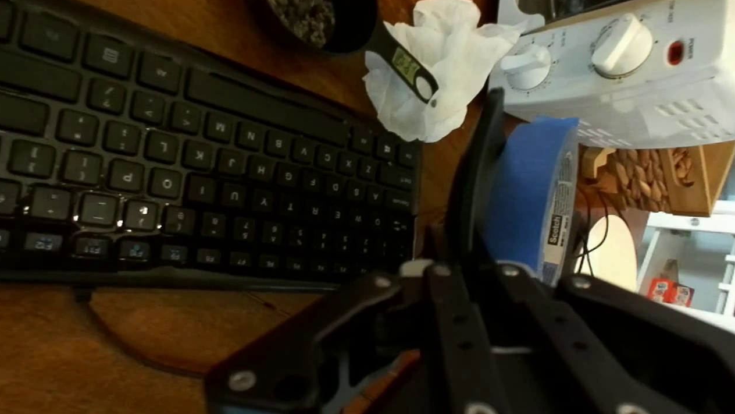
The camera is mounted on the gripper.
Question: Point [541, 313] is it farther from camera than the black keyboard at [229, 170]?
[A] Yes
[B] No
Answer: B

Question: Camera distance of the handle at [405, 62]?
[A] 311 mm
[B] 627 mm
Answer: A

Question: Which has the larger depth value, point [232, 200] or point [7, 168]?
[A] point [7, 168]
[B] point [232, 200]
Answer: B

